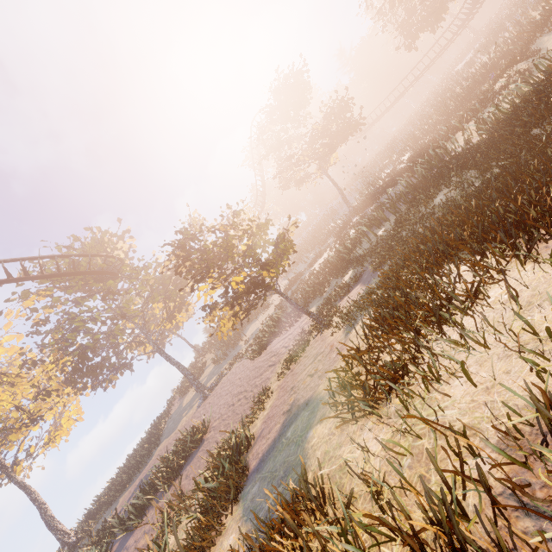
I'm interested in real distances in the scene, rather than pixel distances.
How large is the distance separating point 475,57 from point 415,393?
4860 cm

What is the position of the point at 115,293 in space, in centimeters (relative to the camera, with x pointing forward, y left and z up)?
(2188, 1275, -140)

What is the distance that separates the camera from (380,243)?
12039 mm

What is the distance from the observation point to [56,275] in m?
19.7

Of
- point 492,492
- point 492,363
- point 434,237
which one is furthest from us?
point 434,237

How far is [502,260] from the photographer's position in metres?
3.84

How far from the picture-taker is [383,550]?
2.11 m

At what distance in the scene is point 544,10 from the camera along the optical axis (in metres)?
19.1

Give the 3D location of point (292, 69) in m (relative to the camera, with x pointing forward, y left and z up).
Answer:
(28.58, -1.74, 21.39)

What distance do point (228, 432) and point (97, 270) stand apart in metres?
18.4

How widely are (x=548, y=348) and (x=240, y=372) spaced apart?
1944cm

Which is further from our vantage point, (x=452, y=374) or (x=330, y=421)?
(x=330, y=421)

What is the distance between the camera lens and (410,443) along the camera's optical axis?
2660mm

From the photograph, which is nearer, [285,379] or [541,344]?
[541,344]

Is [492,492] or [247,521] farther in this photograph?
[247,521]

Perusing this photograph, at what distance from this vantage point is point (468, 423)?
231 cm

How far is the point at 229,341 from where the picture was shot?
31.8m

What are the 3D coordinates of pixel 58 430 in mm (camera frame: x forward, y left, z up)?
(30156, 23795, -16916)

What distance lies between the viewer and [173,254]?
11.3 meters

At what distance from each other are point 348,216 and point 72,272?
2617cm

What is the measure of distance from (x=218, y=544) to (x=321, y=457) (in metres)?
3.34

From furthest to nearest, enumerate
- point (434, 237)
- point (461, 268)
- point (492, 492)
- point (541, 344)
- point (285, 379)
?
1. point (285, 379)
2. point (434, 237)
3. point (461, 268)
4. point (541, 344)
5. point (492, 492)

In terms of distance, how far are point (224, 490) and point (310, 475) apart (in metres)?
4.34
